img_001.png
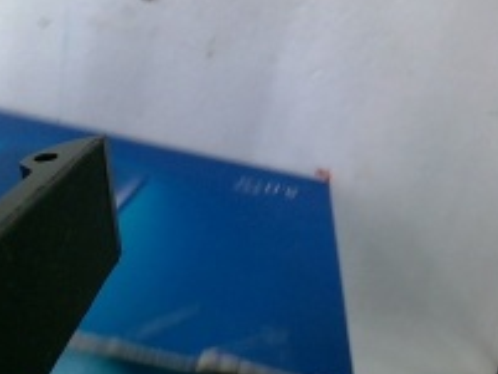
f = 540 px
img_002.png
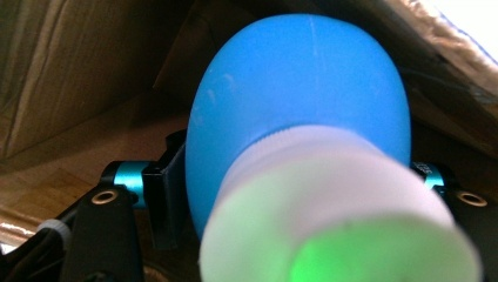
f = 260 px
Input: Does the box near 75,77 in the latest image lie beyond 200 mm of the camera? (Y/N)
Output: N.
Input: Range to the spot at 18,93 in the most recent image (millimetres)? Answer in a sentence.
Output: The spot at 18,93 in the most recent image sits about 70 mm away.
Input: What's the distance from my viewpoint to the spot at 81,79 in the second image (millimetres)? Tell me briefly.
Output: Close to 96 mm.
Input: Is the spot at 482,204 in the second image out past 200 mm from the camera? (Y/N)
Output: N.
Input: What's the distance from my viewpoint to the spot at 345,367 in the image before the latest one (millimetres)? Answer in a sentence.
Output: Its depth is about 165 mm.
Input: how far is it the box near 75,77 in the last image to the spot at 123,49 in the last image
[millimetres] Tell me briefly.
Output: About 33 mm.
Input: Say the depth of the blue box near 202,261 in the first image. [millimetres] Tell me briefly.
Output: 206 mm, roughly.
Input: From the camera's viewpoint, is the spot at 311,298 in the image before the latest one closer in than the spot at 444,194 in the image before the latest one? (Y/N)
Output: Y.
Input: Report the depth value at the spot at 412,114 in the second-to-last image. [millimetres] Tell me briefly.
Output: Close to 291 mm.
